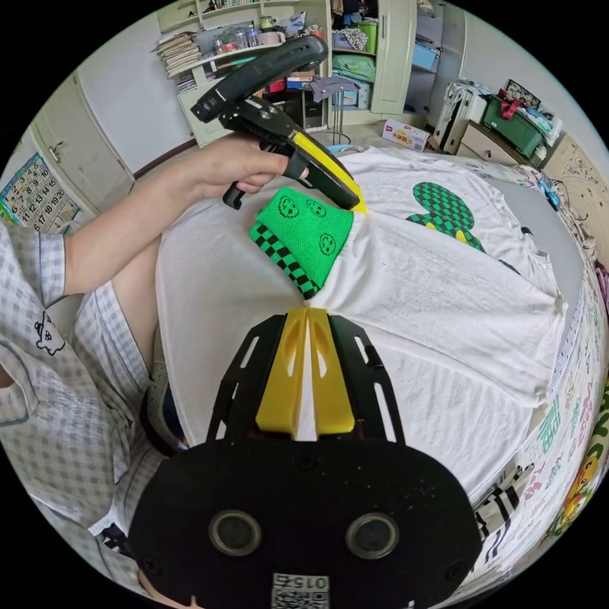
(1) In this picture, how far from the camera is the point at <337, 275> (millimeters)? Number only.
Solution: 182
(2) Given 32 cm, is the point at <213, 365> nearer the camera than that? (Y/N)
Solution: Y.
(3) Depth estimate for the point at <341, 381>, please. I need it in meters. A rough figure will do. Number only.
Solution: 0.07
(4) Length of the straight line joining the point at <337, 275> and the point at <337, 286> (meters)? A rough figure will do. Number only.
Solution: 0.01
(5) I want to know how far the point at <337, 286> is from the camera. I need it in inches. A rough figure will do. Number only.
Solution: 7
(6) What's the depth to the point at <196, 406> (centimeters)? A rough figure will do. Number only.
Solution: 16
